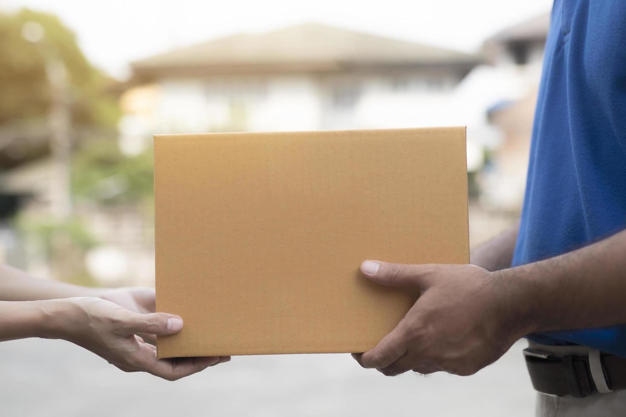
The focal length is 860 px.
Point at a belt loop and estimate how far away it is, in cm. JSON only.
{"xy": [598, 371], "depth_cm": 80.9}
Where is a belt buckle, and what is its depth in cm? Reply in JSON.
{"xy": [539, 356], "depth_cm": 85.4}
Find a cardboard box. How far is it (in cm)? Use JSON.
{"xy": [300, 235], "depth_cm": 82.9}
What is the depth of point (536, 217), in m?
0.86
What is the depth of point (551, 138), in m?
0.87
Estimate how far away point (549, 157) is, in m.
0.86
